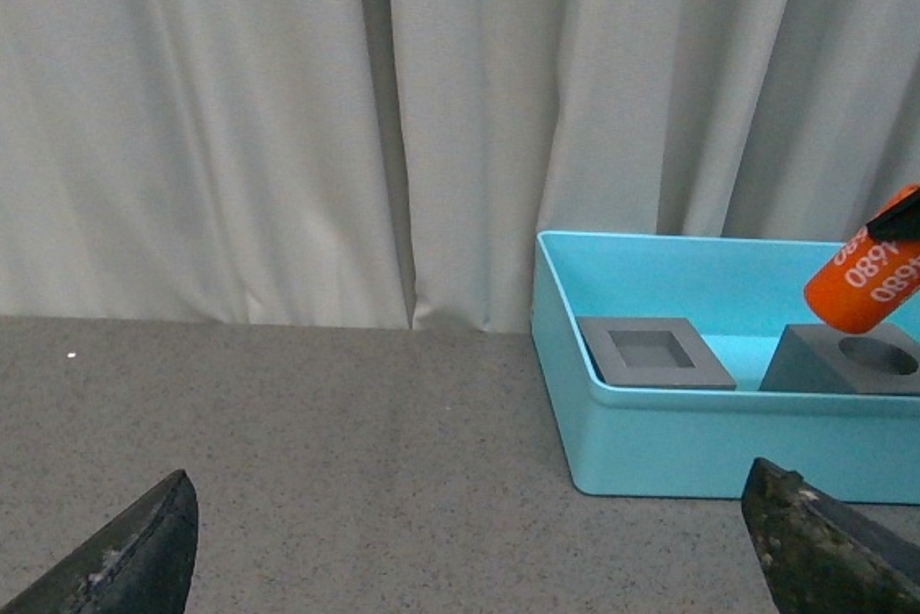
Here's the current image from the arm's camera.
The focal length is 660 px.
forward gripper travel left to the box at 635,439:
26.5cm.
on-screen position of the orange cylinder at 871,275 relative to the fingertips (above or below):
Above.
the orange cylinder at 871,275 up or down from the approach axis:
Down.
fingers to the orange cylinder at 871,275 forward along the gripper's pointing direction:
28.0cm.
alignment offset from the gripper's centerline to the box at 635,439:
Right 14.4cm and down 18.7cm.
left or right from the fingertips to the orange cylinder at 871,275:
Right.
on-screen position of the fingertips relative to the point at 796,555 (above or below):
Above.
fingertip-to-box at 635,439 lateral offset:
Right 14.4cm.
